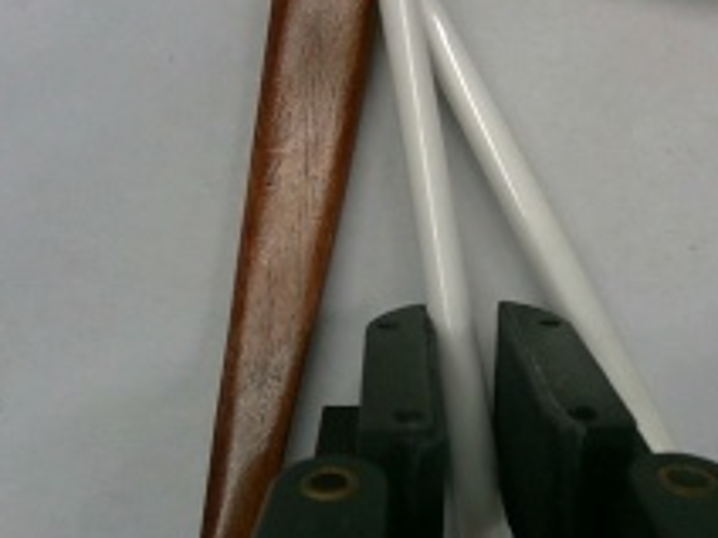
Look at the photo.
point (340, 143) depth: 11 cm
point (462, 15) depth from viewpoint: 12 cm
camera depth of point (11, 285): 12 cm
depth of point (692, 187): 11 cm
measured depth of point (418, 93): 10 cm
